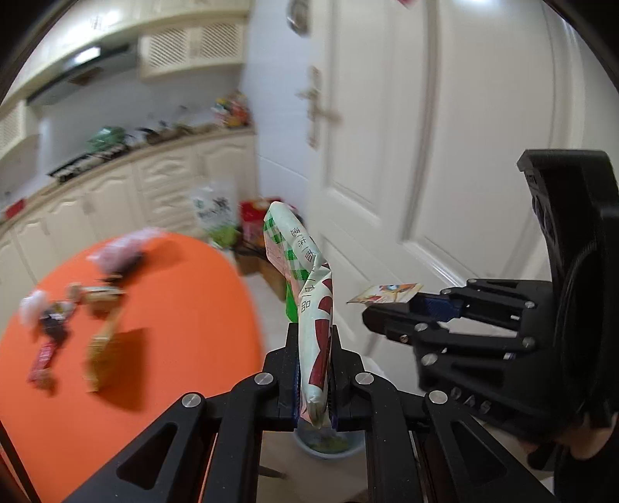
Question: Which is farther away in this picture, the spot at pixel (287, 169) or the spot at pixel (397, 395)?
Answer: spot at pixel (287, 169)

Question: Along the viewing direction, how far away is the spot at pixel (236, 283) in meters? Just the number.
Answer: 0.318

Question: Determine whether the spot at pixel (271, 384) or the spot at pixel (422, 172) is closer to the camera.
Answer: spot at pixel (271, 384)

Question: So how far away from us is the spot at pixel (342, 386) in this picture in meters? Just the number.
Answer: 0.078

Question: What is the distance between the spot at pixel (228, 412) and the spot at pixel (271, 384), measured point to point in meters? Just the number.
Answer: 0.019

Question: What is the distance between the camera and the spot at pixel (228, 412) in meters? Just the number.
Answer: 0.059

